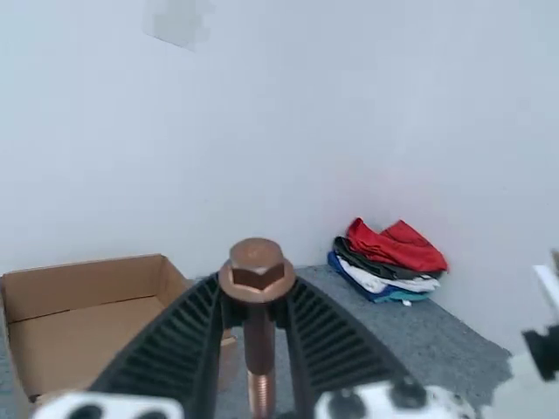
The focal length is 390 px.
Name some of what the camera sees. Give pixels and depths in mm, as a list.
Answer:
- copper bolt (257, 278): 115 mm

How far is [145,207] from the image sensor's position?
53.4 cm

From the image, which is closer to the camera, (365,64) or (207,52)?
(207,52)

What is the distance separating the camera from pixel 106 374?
3.28 inches

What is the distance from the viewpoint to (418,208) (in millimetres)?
784

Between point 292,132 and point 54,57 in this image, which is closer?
point 54,57

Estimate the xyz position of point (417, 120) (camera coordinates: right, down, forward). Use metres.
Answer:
(0.270, -0.173, 0.770)

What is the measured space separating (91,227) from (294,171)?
0.317 m

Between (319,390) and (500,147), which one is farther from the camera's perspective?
(500,147)

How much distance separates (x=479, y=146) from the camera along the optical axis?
26.69 inches

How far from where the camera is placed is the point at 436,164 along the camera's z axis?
745mm

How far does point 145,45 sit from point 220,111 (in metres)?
0.124

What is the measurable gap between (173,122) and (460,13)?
1.758 ft

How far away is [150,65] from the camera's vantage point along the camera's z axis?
0.462 meters

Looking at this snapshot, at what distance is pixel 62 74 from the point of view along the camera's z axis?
16.38 inches

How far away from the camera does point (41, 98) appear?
1.359 ft

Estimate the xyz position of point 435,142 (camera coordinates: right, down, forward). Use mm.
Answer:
(295, -126, 743)

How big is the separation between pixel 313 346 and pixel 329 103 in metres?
0.584
